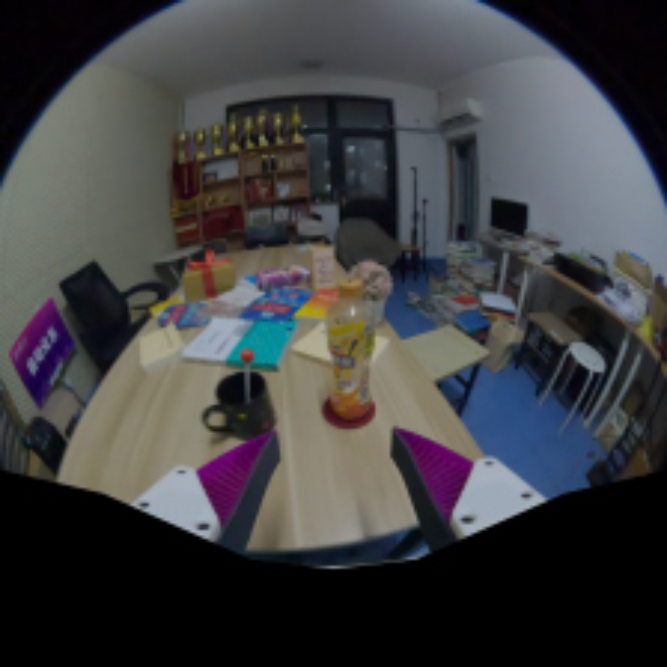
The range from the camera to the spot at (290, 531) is 25 centimeters.
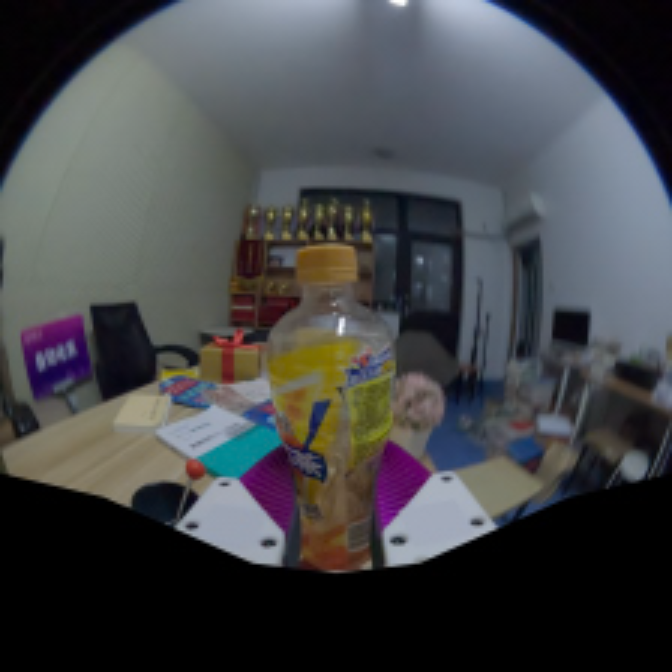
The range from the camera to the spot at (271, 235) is 326 centimeters.
